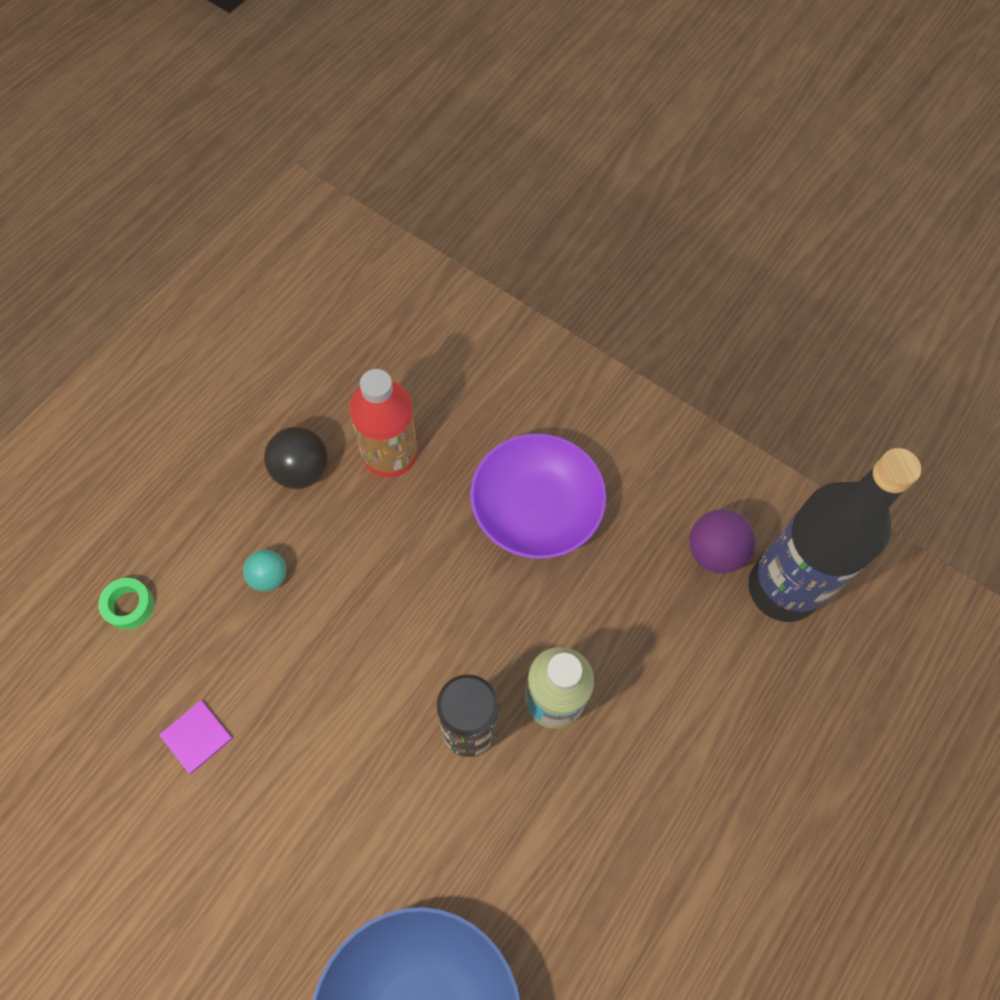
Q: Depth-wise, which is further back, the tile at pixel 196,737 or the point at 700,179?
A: point at 700,179
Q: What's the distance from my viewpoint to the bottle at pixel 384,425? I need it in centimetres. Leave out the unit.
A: 93.6
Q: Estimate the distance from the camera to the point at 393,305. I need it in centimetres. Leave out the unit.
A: 112.6
